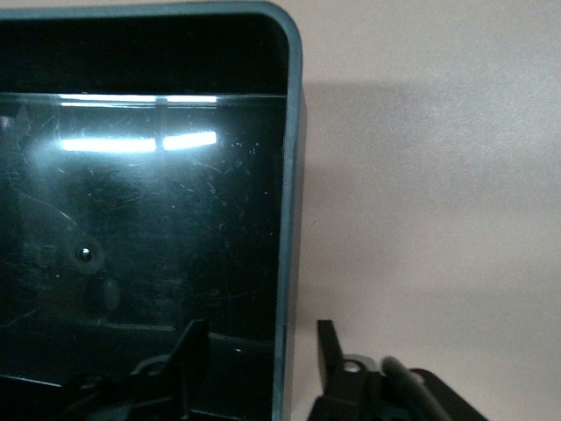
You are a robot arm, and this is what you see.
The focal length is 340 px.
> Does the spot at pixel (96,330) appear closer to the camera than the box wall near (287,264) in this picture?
no
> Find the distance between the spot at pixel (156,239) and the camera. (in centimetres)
22.8
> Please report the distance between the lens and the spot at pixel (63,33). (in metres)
0.118
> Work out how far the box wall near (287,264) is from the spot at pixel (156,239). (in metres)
0.145
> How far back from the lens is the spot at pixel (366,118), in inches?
7.8
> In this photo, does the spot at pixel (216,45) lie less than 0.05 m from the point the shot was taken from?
no
